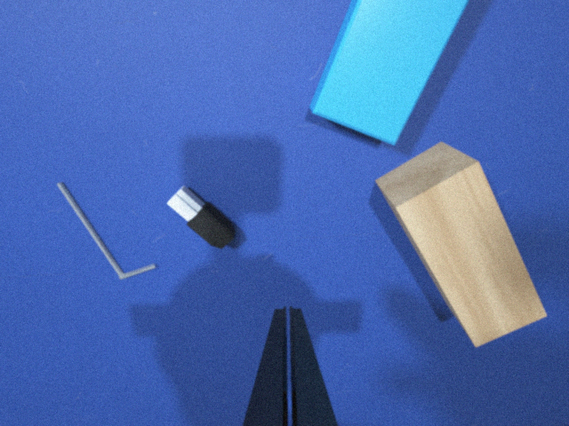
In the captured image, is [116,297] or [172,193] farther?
[116,297]

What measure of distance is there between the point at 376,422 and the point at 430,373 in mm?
63

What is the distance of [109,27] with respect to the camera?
164 mm

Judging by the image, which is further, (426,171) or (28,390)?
(28,390)

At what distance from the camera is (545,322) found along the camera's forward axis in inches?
9.37

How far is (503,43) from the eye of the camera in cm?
16.8

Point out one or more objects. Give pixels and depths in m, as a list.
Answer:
- hex key (99, 240): 0.207 m
- plug (203, 218): 0.190 m
- block (463, 241): 0.168 m

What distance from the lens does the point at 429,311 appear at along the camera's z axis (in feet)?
0.766

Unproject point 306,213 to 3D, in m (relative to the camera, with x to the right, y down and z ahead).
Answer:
(0.013, 0.000, 0.204)

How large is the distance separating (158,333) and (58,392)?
0.100 meters

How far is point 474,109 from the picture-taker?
0.181 metres

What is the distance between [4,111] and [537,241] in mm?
305

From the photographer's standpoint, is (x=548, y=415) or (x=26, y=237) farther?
(x=548, y=415)

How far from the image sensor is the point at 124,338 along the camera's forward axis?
0.790 feet

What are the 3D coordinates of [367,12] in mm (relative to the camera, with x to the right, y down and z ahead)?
(33, -81, 141)

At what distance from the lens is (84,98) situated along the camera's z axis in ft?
0.580

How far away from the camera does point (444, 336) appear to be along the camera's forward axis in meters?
0.242

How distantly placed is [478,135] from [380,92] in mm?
69
